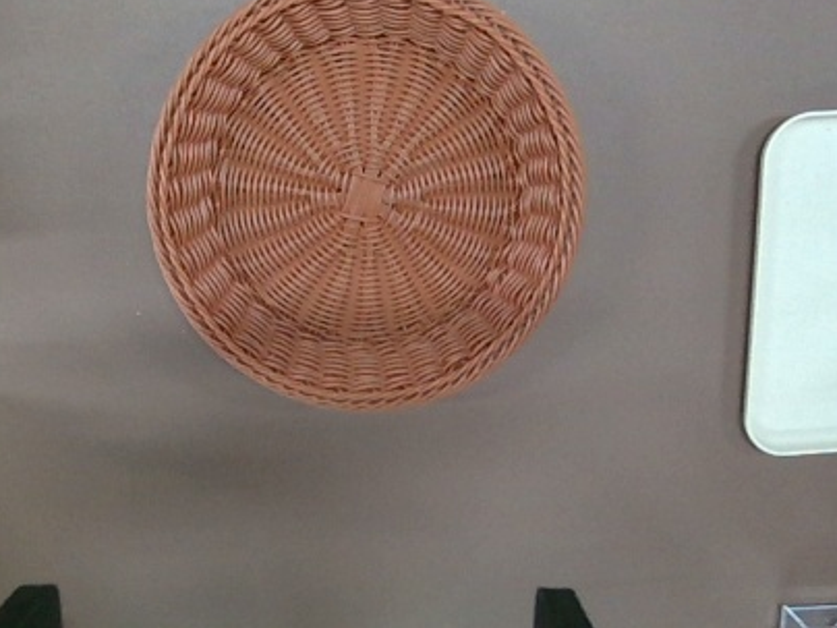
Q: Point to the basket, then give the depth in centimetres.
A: (367,181), 57.2 cm
